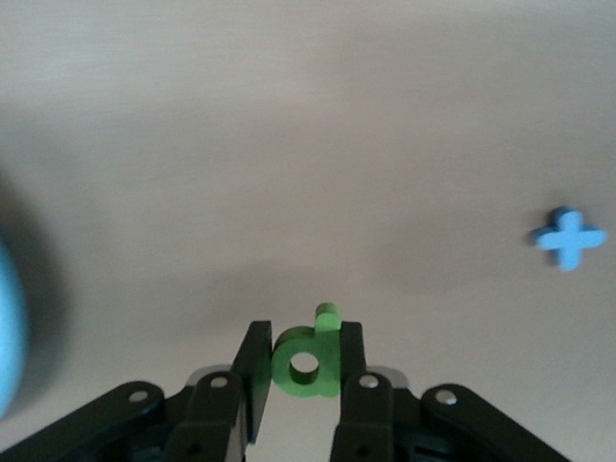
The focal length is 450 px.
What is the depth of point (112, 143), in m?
0.206
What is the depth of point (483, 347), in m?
0.235
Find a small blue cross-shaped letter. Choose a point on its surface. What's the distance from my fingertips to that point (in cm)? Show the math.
Where the fingertips would meet: at (304, 364), depth ≈ 16.4 cm
Small blue cross-shaped letter: at (567, 239), depth ≈ 20.7 cm
Forward = object depth − fingertip depth = 20.7 − 16.4 = 4.3 cm
Right of the fingertips ≈ 11.9 cm
Down from the fingertips ≈ -4.2 cm
Straight-line distance = √(forward² + right² + down²) = √(4.3² + 11.9² + (-4.2)²) = 13.3 cm
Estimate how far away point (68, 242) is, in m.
0.222
